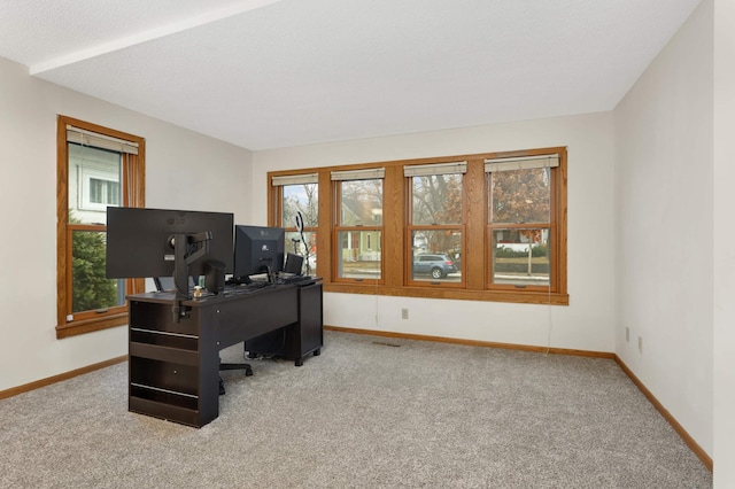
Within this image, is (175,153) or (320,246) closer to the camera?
(175,153)

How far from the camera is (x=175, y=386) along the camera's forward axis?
2.59 m

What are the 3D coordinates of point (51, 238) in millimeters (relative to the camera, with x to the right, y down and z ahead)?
(-2681, -54, 3188)

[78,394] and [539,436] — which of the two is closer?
[539,436]

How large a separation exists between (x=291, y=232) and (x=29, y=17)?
351cm

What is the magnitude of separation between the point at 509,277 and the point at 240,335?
2.98m

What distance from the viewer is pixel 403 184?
15.4 feet

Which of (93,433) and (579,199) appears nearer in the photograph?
(93,433)

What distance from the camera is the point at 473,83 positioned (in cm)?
315

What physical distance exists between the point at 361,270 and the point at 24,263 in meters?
3.35

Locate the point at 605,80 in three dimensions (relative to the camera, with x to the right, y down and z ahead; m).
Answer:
(1.96, -1.35, 3.10)

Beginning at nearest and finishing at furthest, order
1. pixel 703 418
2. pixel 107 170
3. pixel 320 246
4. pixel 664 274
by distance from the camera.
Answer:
1. pixel 703 418
2. pixel 664 274
3. pixel 107 170
4. pixel 320 246

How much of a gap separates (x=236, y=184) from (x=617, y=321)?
4.84 metres

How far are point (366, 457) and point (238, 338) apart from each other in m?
1.37

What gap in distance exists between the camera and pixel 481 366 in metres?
3.61

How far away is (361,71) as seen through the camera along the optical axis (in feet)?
9.66

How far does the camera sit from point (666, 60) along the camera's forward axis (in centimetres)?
253

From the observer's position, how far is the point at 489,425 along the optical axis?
2.46 meters

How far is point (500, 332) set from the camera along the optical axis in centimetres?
426

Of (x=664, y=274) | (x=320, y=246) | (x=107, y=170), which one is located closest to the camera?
(x=664, y=274)

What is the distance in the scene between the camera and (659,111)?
2.66m

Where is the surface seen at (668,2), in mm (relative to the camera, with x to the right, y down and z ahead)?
(1658, -1329, 2068)

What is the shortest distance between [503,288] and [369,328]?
5.71 feet
